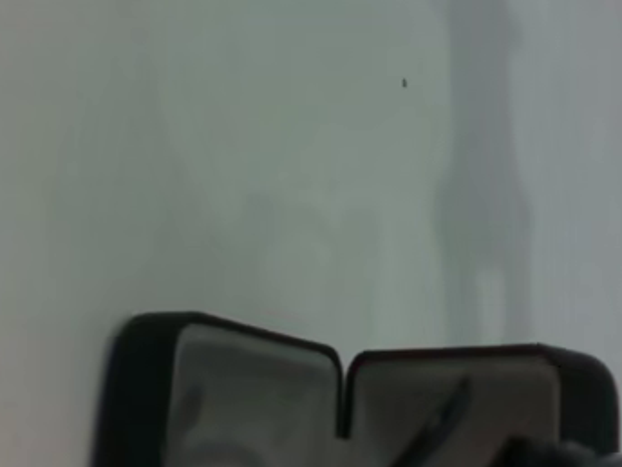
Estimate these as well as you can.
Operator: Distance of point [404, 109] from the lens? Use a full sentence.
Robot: The z-distance from the camera to point [404, 109] is 0.298 metres.
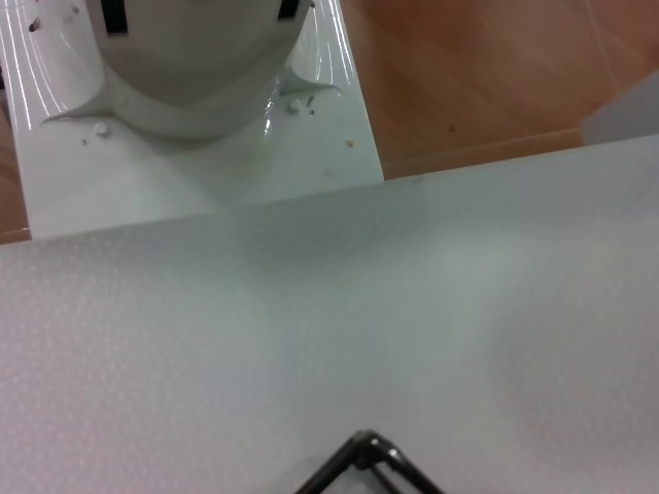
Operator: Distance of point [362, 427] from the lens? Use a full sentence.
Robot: The z-distance from the camera to point [362, 427] is 0.184 metres.
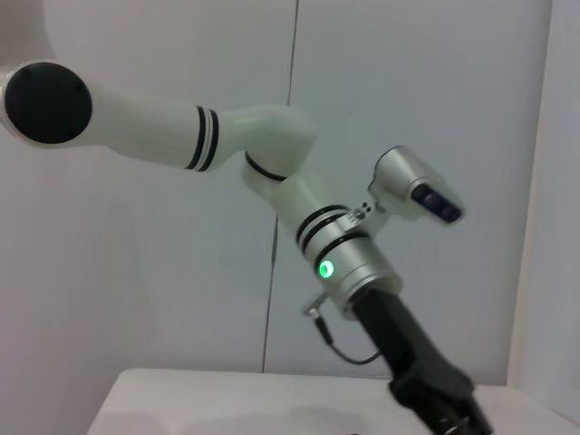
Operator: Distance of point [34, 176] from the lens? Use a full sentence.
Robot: The z-distance from the camera to point [34, 176] is 0.717 metres.
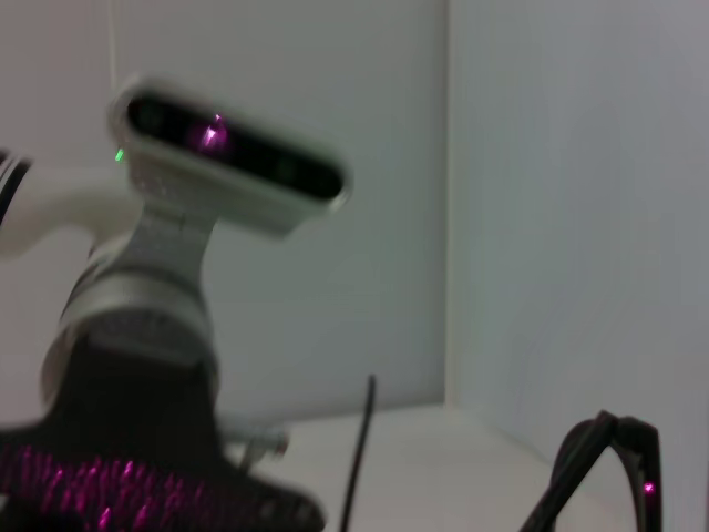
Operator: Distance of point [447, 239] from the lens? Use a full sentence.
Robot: The z-distance from the camera to point [447, 239] is 0.845 metres.
